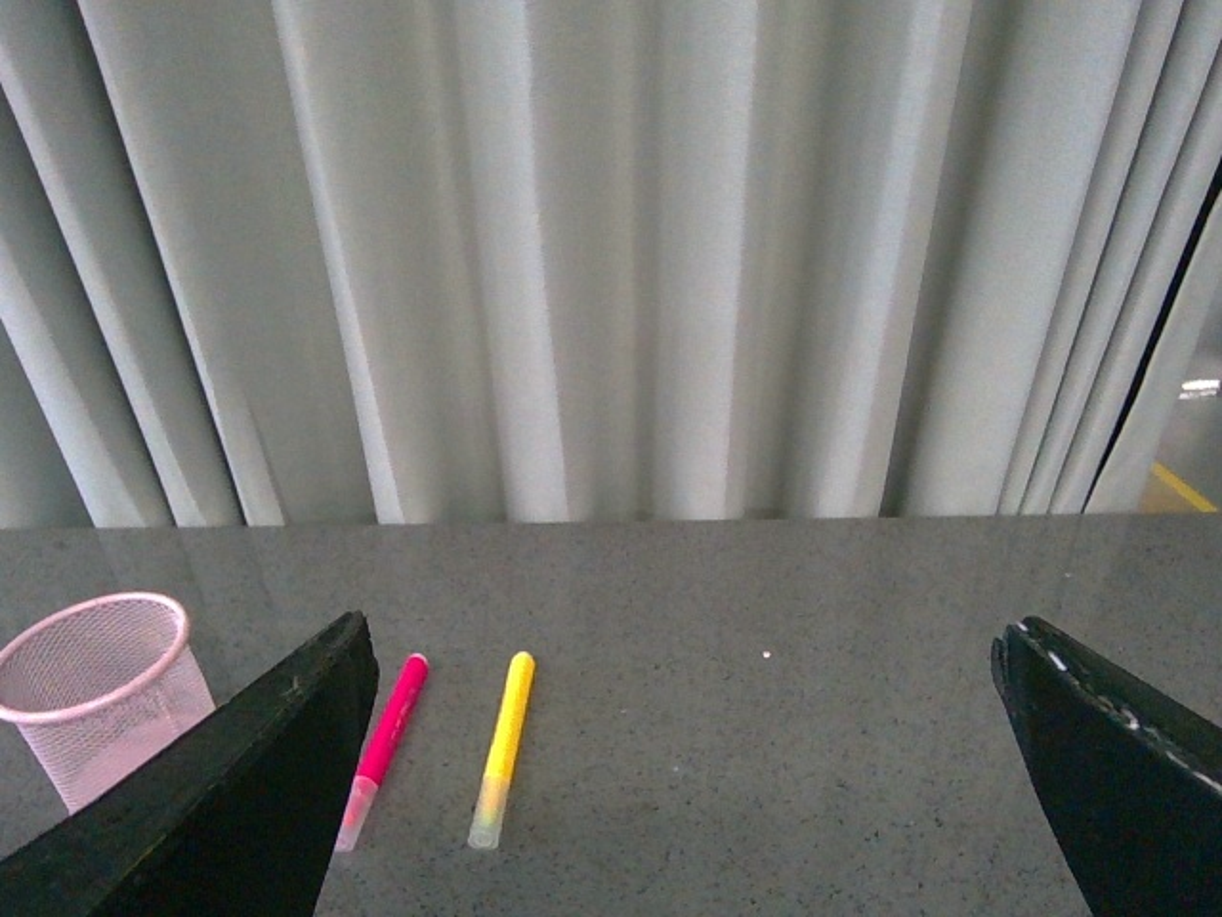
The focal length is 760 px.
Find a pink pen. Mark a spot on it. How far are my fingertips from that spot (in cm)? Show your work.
Where the fingertips would meet: at (671, 638), depth ≈ 10.0 cm
Pink pen: at (375, 763), depth ≈ 42.9 cm
Forward = object depth − fingertip depth = 42.9 − 10.0 = 32.9 cm
Right of the fingertips ≈ -14.2 cm
Down from the fingertips ≈ 14.5 cm
Total distance = √(forward² + right² + down²) = √(32.9² + (-14.2)² + 14.5²) = 38.7 cm
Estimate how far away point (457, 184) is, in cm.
56.8
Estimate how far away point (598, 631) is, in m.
0.538
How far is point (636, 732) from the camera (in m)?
0.456
